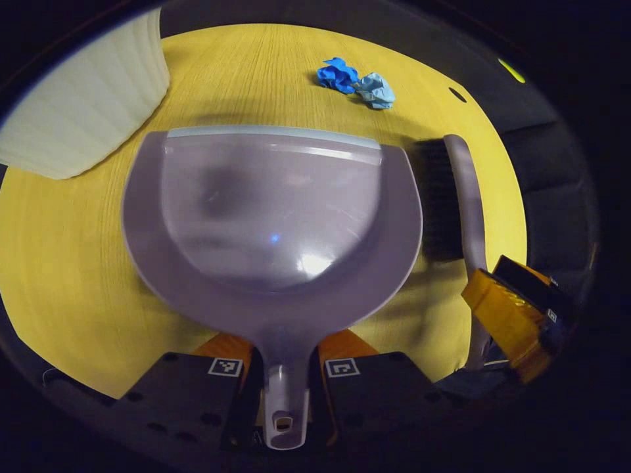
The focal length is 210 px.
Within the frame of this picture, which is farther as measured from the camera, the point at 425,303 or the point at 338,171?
the point at 425,303

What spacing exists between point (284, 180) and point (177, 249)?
10.4cm

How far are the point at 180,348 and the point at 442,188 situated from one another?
36.9 centimetres

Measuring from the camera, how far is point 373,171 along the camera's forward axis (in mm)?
176

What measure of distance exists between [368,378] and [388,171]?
0.18 m

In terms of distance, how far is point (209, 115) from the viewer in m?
0.16

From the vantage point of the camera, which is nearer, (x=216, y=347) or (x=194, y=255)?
(x=216, y=347)

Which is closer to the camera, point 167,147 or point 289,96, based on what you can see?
point 167,147

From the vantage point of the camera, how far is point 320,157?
16.4 centimetres

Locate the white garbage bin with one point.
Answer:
(79, 112)

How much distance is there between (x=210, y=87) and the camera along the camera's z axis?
15.8 cm

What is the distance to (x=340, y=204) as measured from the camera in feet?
0.56

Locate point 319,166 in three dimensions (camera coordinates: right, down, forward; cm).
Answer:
(0.5, -6.5, 16.5)

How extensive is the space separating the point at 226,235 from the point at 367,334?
18.8 cm

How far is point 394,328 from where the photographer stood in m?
0.22

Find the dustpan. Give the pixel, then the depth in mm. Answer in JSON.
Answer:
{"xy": [270, 217], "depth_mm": 158}

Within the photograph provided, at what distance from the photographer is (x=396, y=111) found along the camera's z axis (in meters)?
0.23

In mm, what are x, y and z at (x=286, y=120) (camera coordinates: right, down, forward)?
(-25, -135, 183)

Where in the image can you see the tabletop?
(60, 276)

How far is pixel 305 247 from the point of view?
16.3 cm

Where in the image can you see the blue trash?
(338, 78)
